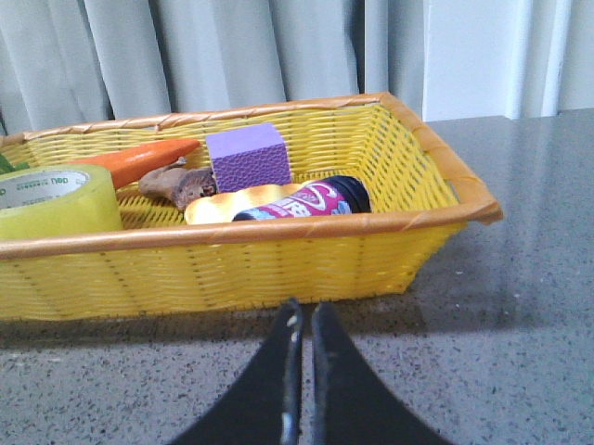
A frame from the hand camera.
Between the claim that the purple block located at (x=248, y=155) is further left than the carrot and the claim that the carrot is further left than the purple block located at (x=248, y=155), which is correct, the first claim or the second claim?
The second claim.
Which side edge of the image is the purple block located at (x=248, y=155) not nearer to than the carrot, right or left?
Left.
To set a sponge in the opposite half of the image from the part of the yellow basket located at (x=160, y=266), should the robot put it in the left or right half?
Right.
